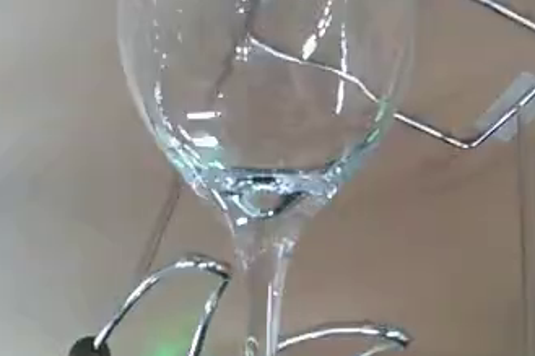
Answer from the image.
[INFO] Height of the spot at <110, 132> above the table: 0 millimetres.
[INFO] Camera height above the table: 343 millimetres.
